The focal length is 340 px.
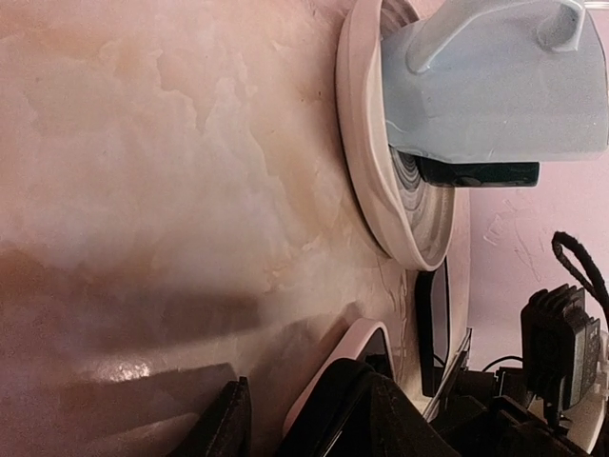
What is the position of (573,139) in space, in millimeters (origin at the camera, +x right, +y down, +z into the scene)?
(106, -36, 100)

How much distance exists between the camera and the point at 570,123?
9.6 cm

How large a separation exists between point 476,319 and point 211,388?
2.280ft

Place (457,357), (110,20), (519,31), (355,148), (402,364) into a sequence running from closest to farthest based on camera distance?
(110,20) → (519,31) → (355,148) → (402,364) → (457,357)

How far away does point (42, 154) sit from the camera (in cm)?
5.2

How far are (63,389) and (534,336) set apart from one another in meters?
0.17

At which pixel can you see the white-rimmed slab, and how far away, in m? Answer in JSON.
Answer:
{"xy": [357, 337], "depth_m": 0.143}

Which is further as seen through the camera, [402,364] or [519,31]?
[402,364]

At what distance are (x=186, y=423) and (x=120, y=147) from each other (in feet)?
0.24

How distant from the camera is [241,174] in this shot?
10.1 centimetres

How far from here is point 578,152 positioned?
0.11 metres

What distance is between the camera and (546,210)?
563 millimetres

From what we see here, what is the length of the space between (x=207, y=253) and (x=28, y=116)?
58 mm

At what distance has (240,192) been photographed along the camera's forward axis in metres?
0.10

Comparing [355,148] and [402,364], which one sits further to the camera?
[402,364]

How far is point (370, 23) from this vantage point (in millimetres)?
131

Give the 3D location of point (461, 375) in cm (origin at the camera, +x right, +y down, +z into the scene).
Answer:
(23.9, 22.5, 44.5)

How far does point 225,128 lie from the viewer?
96 mm
